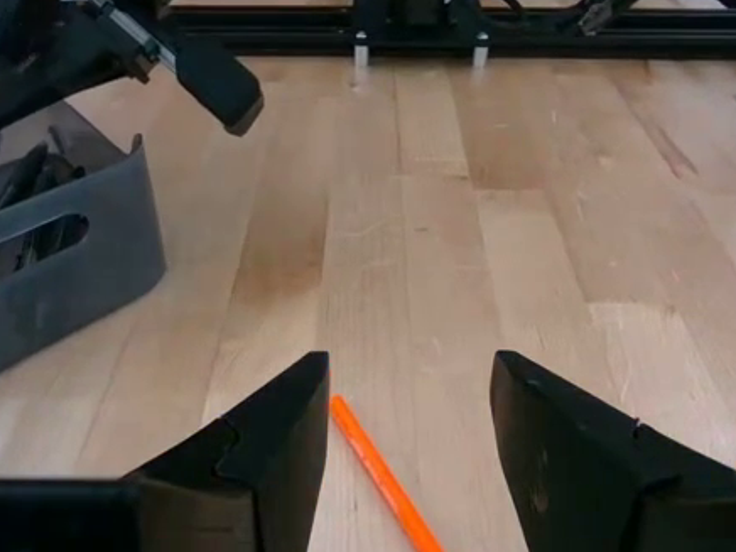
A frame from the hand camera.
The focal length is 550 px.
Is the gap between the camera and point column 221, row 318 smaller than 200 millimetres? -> Nope
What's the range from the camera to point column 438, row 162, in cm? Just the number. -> 38.5
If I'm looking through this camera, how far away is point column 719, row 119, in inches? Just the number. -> 16.9
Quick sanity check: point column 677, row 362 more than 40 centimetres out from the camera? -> Nope
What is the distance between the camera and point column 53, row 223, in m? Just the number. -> 0.242
